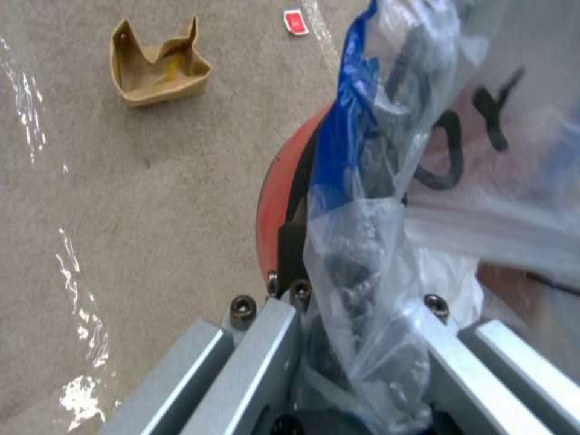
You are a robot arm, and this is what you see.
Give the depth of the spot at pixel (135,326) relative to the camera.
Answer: ~41.0 cm
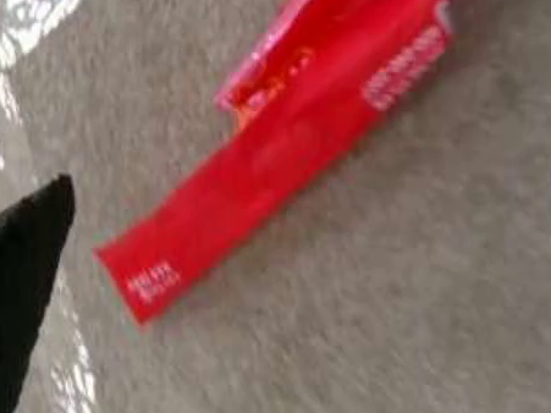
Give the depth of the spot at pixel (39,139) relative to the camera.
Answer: ~30.1 cm
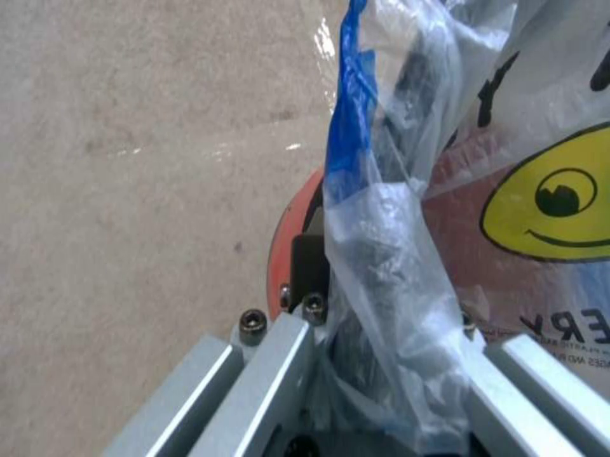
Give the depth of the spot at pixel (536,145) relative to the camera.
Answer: ~12.9 cm
